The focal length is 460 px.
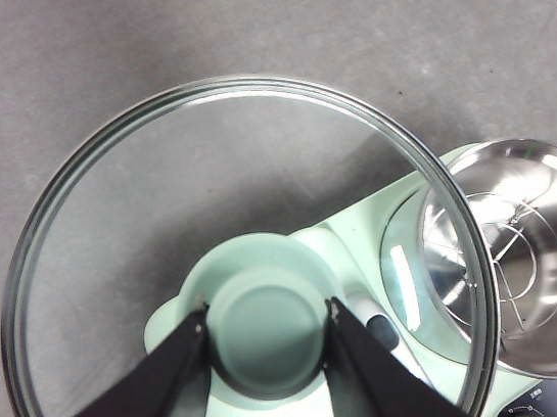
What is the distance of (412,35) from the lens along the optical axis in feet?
1.670

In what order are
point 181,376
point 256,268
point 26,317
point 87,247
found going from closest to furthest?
point 181,376
point 256,268
point 26,317
point 87,247

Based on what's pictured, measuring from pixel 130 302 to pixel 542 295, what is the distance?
345mm

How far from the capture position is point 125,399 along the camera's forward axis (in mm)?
78

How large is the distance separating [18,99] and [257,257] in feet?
1.420

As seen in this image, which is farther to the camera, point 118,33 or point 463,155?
point 118,33

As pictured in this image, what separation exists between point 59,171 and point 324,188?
33.3cm

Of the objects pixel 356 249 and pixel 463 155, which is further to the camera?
pixel 356 249

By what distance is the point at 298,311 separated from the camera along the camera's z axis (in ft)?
0.359

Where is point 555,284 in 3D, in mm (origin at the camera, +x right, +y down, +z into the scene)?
(219, 60, 374)

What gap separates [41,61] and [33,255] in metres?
0.399

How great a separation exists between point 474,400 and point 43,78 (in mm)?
473

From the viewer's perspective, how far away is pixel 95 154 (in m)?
0.145

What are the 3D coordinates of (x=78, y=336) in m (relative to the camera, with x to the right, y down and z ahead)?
(-0.174, 0.112, 0.403)

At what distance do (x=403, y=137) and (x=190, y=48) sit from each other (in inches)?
15.12

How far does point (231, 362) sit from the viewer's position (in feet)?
0.350

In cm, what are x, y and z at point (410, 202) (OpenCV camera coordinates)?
(10.4, -0.4, 37.0)

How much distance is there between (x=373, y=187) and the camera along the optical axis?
0.462 metres

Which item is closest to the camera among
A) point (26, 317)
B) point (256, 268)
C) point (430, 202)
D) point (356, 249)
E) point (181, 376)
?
point (181, 376)

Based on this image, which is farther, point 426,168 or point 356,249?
point 356,249

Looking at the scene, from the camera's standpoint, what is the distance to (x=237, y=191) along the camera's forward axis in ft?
1.475

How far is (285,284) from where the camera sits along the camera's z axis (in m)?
0.110

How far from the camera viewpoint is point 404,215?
1.195 ft
